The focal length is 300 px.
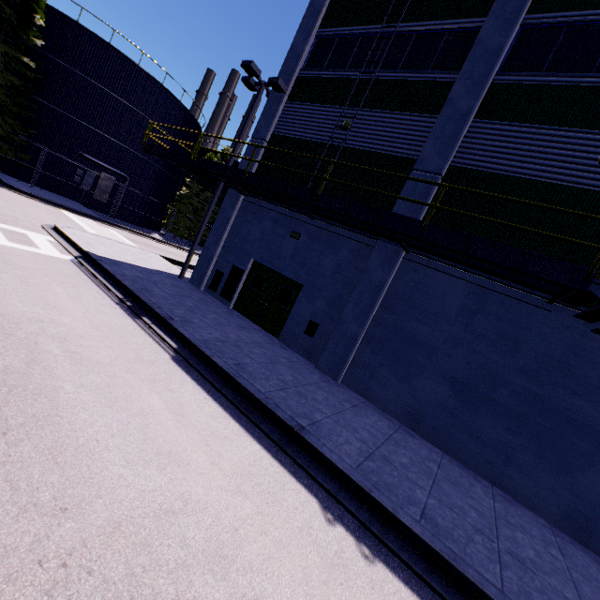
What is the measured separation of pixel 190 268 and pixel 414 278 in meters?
15.7

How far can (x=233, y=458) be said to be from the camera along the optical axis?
4.80m

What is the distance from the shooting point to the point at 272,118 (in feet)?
44.2

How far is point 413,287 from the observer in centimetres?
950

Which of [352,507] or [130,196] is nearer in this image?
[352,507]

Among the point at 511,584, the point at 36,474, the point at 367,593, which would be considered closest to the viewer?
the point at 36,474

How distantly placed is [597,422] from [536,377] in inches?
55.6

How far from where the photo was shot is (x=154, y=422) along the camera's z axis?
15.7 ft

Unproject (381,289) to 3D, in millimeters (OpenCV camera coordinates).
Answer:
(2652, -353, 9812)

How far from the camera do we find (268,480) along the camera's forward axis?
4.69 meters

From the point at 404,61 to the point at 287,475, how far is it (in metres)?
13.7

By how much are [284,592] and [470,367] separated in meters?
7.28

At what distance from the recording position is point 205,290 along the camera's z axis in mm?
14305

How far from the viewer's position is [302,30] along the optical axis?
13.4m

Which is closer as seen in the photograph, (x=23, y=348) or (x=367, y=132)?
(x=23, y=348)

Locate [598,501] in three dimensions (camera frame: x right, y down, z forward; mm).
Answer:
(6746, 4543, 6777)

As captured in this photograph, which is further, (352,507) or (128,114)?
(128,114)

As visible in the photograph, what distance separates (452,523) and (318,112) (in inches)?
547

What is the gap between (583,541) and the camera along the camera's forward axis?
22.3 feet

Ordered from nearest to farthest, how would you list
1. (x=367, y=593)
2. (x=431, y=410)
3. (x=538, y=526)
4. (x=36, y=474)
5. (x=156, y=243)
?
(x=36, y=474), (x=367, y=593), (x=538, y=526), (x=431, y=410), (x=156, y=243)

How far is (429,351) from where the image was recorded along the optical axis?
29.5ft

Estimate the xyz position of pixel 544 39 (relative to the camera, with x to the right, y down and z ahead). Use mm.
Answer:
(7174, -7642, 8812)

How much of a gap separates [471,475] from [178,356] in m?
8.02
